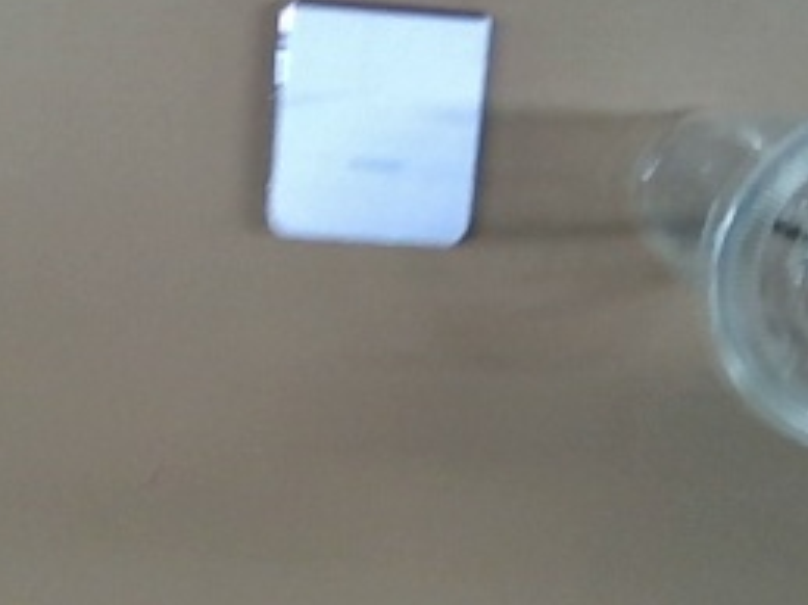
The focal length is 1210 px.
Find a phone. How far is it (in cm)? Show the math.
Position in the image: (375, 145)
Edge pixels: (366, 241), (386, 8)
Size in pixels = √((386 - 366)² + (241 - 8)²) = 234 px
Physical size ≈ 8.7 cm
Distance from the camera = focal length · physical size / size in pixels = 1210 · 8.7 / 234 = 45.0 cm
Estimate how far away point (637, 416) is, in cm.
47.9
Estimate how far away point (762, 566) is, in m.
0.49
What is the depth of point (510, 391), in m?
0.48
